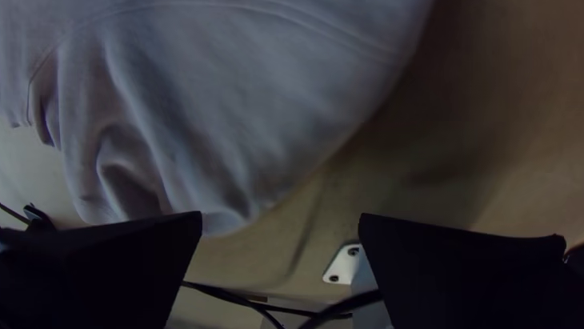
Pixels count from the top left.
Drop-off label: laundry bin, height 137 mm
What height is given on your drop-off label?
137 mm
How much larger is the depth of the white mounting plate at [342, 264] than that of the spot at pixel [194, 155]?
~6.4 centimeters
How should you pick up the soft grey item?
Pinch a raised fold gently and lift slowly so it doesn't slip or snag.
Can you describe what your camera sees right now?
A large piece of greyish fabric, possibly a garment, lies across the upper left on a tan surface. Two dark gripper fingers reach in from the bottom corners, with black cables and a small white plate with holes between them. The lighting is dim and the picture is a little blurry.
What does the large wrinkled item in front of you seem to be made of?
Soft woven or knit fabric
